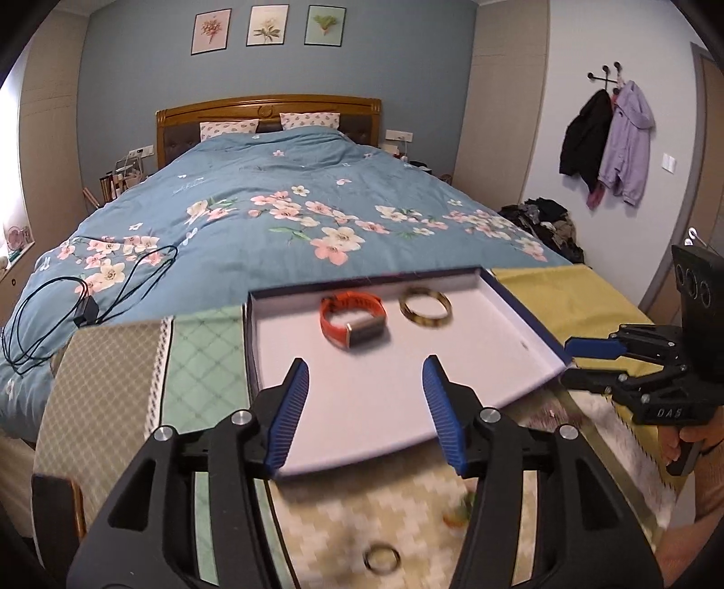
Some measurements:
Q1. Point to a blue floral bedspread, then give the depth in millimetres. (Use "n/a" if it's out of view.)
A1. 294,190, 818 millimeters

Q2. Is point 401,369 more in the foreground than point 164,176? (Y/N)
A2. Y

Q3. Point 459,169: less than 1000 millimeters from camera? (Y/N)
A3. N

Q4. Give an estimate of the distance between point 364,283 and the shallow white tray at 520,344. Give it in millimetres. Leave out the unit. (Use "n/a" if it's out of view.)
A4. 197

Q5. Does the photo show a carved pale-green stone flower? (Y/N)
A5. N

